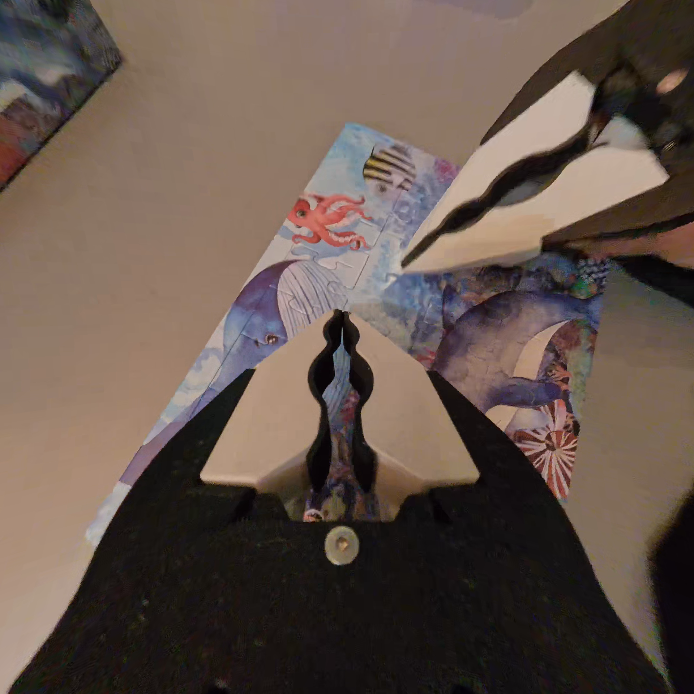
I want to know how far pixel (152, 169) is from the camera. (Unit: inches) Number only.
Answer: 7.6
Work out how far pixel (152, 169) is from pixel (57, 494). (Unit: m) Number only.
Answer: 0.196
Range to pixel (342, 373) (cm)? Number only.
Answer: 16.6
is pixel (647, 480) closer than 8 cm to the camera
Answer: No
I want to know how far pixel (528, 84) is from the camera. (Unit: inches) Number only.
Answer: 5.1
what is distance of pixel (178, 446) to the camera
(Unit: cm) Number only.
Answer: 7.2
